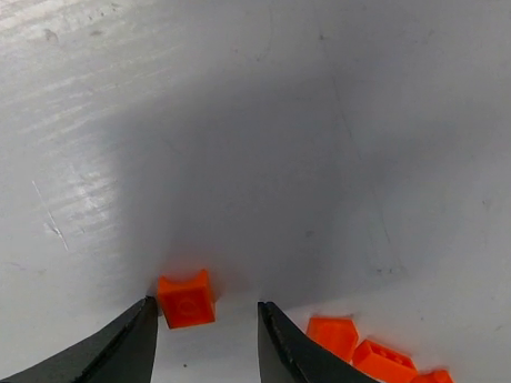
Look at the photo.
how far r the fingers from the small orange lego
Answer:
0.4 inches
